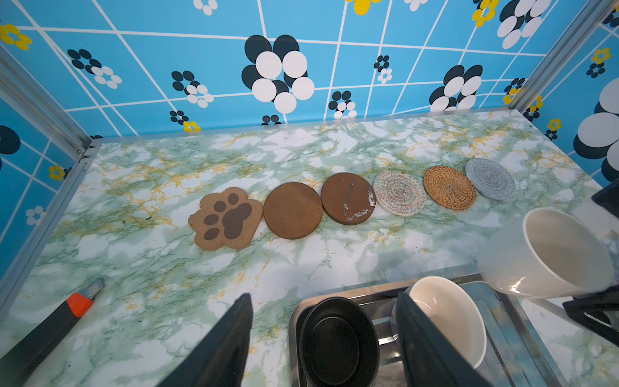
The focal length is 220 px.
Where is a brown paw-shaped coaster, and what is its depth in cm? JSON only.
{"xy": [226, 219], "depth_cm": 38.7}
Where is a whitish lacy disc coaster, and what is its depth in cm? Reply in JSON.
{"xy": [400, 195], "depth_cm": 43.8}
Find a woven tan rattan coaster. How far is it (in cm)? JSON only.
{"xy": [450, 188], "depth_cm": 45.9}
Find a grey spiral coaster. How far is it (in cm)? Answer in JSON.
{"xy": [488, 176], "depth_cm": 48.3}
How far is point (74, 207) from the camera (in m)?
0.390
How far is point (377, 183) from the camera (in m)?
0.454
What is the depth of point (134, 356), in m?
0.278
